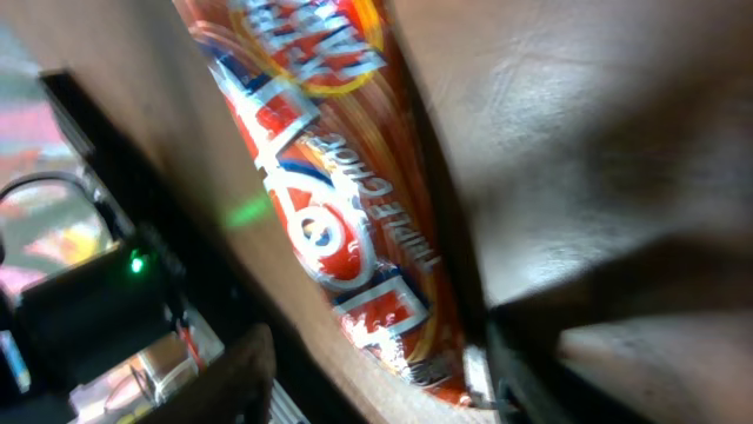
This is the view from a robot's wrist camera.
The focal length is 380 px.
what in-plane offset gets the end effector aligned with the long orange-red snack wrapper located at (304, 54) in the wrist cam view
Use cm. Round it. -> 1 cm left, 7 cm up
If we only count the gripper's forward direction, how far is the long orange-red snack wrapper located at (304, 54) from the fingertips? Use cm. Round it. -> 1 cm
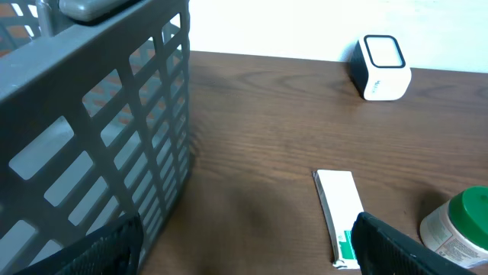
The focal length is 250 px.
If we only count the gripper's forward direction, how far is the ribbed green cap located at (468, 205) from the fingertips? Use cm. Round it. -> 13 cm
